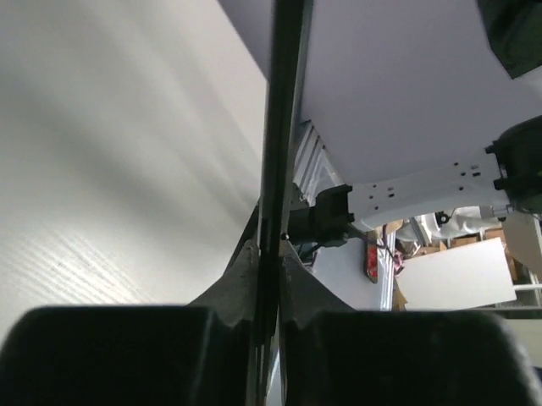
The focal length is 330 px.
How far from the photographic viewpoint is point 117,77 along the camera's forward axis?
0.39 metres

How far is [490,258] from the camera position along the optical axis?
11.174 ft

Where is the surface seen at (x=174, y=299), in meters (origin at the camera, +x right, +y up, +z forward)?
(-0.115, -0.114, 0.386)

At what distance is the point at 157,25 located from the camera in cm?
45.6

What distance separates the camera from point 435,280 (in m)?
3.61

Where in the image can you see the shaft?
(283, 101)

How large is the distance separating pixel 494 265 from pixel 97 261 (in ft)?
13.05

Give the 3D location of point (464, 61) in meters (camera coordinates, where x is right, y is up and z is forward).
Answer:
(0.357, 0.264, 0.606)

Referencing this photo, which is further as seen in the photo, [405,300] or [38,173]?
[405,300]

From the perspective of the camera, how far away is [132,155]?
380 mm

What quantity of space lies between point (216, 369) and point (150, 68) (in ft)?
1.52

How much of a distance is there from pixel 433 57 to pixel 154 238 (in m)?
0.59

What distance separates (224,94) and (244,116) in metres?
0.05

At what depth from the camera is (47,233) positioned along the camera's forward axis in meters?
0.29

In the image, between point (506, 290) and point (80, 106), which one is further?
point (506, 290)

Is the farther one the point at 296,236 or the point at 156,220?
the point at 296,236

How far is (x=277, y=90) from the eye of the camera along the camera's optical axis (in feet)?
0.25

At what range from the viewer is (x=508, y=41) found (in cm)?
19.9
